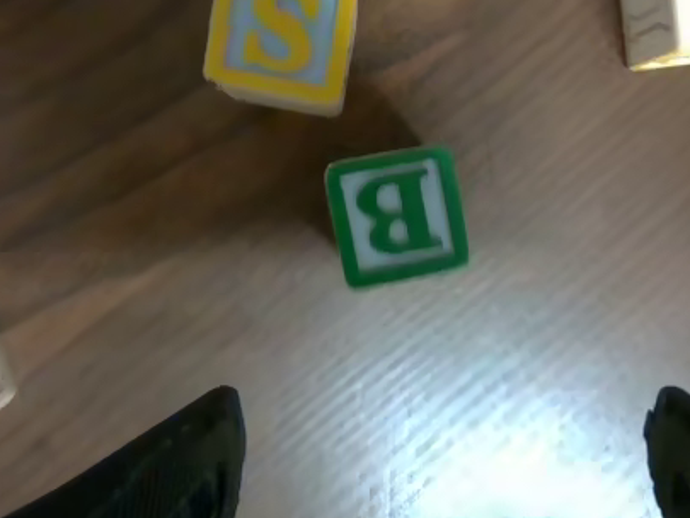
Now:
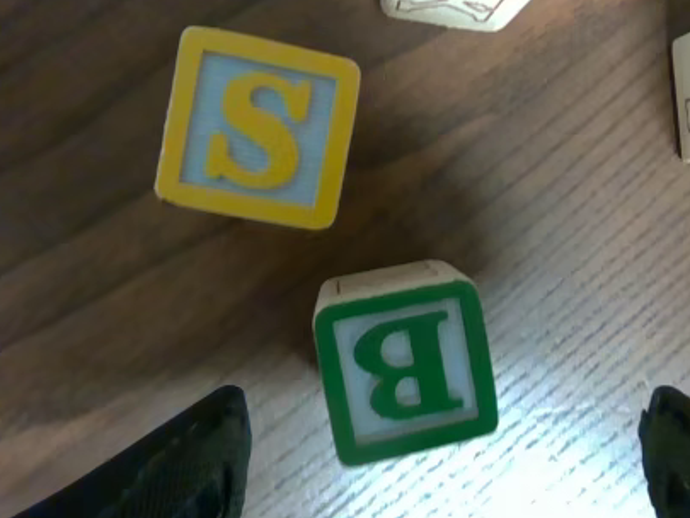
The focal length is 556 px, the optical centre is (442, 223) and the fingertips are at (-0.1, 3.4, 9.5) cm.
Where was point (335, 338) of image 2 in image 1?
[342, 188]
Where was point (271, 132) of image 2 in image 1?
[291, 28]
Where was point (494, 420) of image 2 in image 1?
[466, 255]
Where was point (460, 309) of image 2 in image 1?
[438, 167]
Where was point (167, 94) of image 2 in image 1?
[211, 0]
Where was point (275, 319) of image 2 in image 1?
[294, 197]
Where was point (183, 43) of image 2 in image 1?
out of view
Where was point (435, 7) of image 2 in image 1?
out of view
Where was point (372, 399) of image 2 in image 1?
[371, 237]
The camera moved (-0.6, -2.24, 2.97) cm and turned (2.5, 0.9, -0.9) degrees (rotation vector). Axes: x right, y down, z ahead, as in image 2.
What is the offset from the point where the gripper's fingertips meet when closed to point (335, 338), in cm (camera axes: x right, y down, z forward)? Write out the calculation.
Match in image 1: (342, 188)
Lens distortion: small
Without the rotation = (342, 188) rotated by (-2.5, -0.9, 0.9) degrees = (334, 211)
Disparity in y = 211 - 338 = -127 px
Pixels from centre = 211 - 223 = -12 px
Depth = (focal length × move down - pixels from centre × move ahead) / disparity = (556 × (-2.24) - (-12) × 2.97) / (-127) = (-1245.44 - (-35.64)) / (-127) = -1209.8 / (-127) = 9.5 cm
Right of the camera = (x - centre x) × depth / focal length = (335 - 442) × 9.5 / 556 = -1.8 cm
Down from the camera = (y - centre y) × depth / focal length = (338 - 223) × 9.5 / 556 = 2.0 cm
Offset = (right, down, depth) - fingertips = (-1.8, 2.0, 9.5) - (-0.1, 3.4, 9.5) = (-1.7, -1.4, 0.0) cm
Is that point where the fingertips would close? maybe
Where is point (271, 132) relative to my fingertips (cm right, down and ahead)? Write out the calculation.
Match in image 1: (291, 28)
Lens distortion: small
Without the rotation = (291, 28) rotated by (-2.5, -0.9, 0.9) degrees = (287, 52)
Disparity in y = 52 - 132 = -80 px
Pixels from centre = 52 - 223 = -171 px
Depth = (focal length × move down - pixels from centre × move ahead) / disparity = (556 × (-2.24) - (-171) × 2.97) / (-80) = (-1245.44 - (-507.87)) / (-80) = -737.57 / (-80) = 9.2 cm
Right of the camera = (x - centre x) × depth / focal length = (271 - 442) × 9.2 / 556 = -2.8 cm
Down from the camera = (y - centre y) × depth / focal length = (132 - 223) × 9.2 / 556 = -1.5 cm
Offset = (right, down, depth) - fingertips = (-2.8, -1.5, 9.2) - (-0.1, 3.4, 9.5) = (-2.7, -4.9, -0.3) cm
Is that point where the fingertips would close? no
